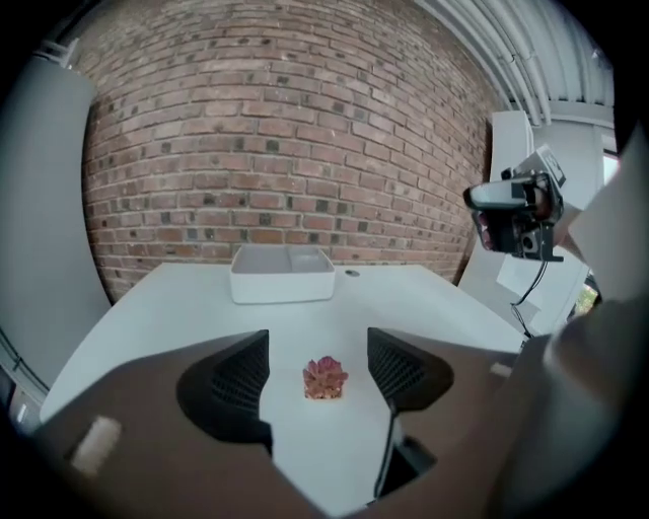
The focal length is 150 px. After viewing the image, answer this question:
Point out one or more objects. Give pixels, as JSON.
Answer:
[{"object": "flower", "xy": [325, 377]}]

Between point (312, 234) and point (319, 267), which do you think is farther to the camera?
point (312, 234)

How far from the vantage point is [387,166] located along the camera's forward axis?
1.742 feet

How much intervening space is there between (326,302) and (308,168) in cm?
42.4

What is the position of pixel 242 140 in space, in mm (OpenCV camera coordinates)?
(-246, -361, 373)

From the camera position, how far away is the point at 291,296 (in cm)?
37.2

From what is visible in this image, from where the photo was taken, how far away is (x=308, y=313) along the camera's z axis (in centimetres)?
35.5

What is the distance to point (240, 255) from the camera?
15.82 inches

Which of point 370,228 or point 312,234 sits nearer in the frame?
point 312,234

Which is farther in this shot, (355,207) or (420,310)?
(355,207)

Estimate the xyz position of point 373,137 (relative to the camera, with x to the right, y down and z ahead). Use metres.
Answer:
(0.190, -0.448, 0.470)

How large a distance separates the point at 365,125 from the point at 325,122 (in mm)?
155

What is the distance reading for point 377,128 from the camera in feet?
1.504

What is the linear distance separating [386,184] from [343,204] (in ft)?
0.684

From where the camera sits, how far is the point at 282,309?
13.97 inches

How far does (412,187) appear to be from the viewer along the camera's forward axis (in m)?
0.595

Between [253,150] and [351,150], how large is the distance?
33.1 centimetres

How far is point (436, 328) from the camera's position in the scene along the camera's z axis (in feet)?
1.098
